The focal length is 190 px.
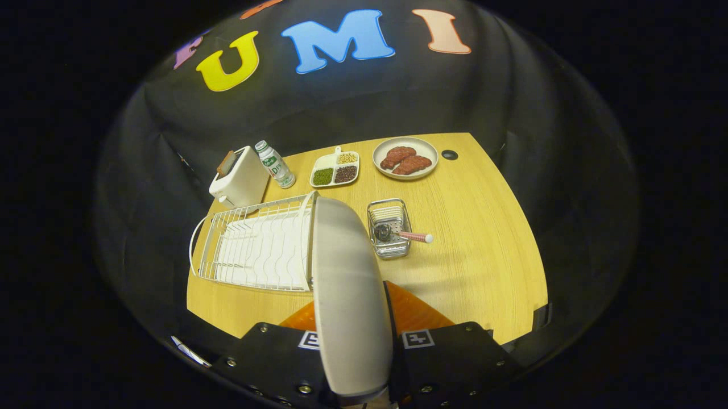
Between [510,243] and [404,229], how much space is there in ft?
0.821

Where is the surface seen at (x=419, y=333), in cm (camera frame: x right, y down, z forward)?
(2.3, 6.4, 6.6)

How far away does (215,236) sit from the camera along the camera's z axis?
1.535 feet

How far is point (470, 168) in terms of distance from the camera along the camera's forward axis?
463 millimetres

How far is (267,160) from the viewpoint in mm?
432

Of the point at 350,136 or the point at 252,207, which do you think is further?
the point at 350,136

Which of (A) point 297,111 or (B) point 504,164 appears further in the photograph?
(B) point 504,164

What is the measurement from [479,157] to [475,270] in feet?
1.293

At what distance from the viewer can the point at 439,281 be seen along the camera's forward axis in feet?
1.032

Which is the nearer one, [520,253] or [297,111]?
[520,253]

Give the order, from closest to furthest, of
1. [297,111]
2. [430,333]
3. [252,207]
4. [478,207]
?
[430,333], [478,207], [252,207], [297,111]

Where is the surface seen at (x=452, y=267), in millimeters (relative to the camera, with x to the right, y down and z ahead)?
(163, 126, 325)

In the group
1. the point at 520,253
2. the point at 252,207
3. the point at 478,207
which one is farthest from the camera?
the point at 252,207

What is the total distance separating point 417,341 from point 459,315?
0.974ft

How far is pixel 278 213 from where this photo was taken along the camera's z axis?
0.467 m

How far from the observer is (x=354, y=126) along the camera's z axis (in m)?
0.608

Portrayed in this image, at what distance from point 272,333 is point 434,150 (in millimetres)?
559

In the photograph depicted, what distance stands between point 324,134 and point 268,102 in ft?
0.860

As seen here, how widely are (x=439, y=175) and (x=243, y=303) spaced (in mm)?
643

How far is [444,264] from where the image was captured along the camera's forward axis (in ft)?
1.092

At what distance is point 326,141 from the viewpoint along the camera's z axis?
0.654 m

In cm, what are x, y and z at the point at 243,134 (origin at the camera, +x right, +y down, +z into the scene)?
(-49.7, -35.3, 55.2)

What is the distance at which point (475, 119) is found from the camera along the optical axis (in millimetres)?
560
